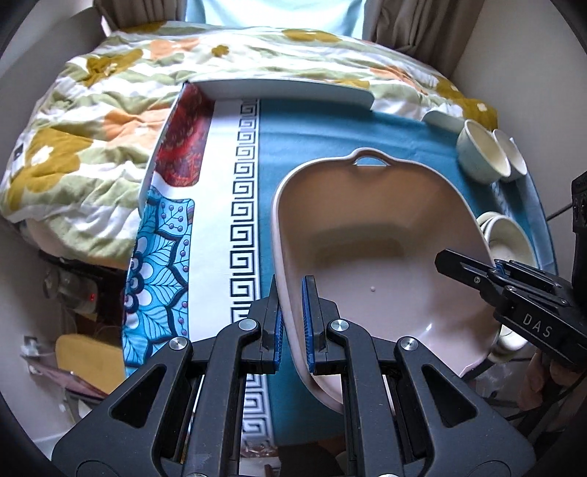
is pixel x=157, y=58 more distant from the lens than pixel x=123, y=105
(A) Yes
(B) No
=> A
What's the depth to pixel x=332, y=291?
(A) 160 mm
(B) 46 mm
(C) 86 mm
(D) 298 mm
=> A
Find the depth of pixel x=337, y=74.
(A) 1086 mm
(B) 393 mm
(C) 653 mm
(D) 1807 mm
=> C
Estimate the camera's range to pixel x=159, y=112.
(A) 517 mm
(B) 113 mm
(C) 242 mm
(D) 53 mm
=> A
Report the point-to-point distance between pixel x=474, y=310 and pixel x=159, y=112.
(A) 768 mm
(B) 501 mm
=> A
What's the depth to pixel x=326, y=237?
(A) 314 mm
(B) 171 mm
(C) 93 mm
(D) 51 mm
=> B
